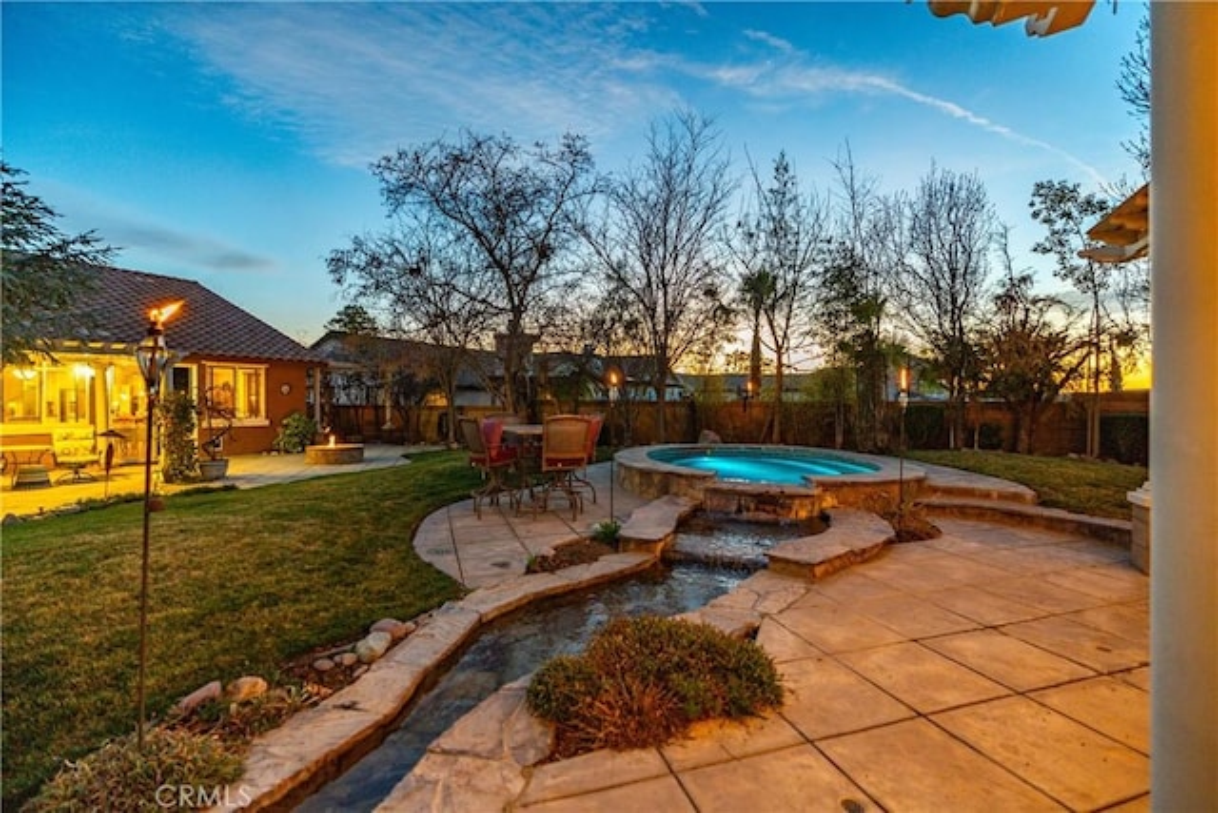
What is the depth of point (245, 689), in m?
2.525
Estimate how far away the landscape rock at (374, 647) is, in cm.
305.9
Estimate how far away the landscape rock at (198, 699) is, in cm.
246.7
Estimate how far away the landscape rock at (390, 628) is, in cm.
330.7
